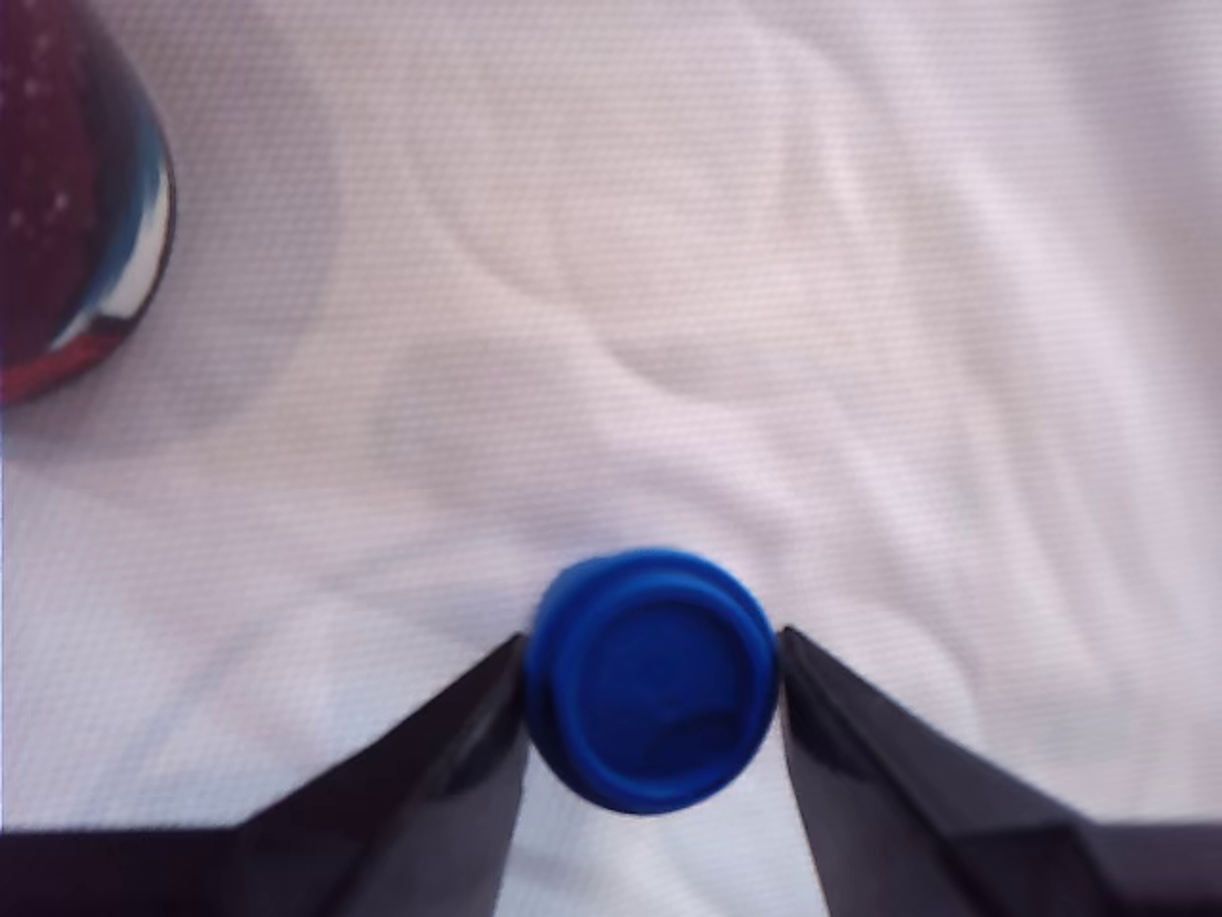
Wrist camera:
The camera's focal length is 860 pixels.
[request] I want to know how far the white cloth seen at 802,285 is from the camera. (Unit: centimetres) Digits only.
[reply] 17.7
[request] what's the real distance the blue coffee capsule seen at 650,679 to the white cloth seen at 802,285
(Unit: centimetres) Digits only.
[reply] 9.9
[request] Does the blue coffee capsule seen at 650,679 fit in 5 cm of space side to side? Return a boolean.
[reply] true
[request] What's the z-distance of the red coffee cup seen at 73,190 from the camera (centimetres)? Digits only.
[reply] 9.9
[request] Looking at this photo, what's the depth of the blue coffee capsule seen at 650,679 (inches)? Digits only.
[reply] 4.3
